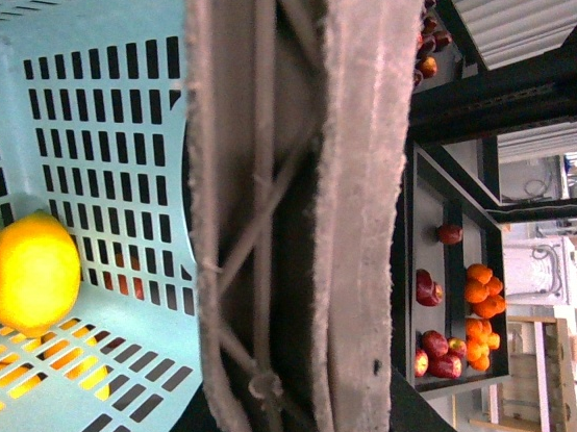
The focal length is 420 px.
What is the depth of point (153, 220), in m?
0.292
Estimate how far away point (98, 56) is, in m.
0.265
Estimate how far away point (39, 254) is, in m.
0.292
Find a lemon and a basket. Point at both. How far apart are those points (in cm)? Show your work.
Lemon: pixel (34, 251), depth: about 29.1 cm
Basket: pixel (52, 95), depth: about 29.2 cm
Gap across the image: about 11.1 cm
Depth gap = 29.2 - 29.1 = 0.1 cm
Straight-line distance = sqrt(gap across the image^2 + depth gap^2) = sqrt(11.1^2 + 0.1^2) = 11.1 cm
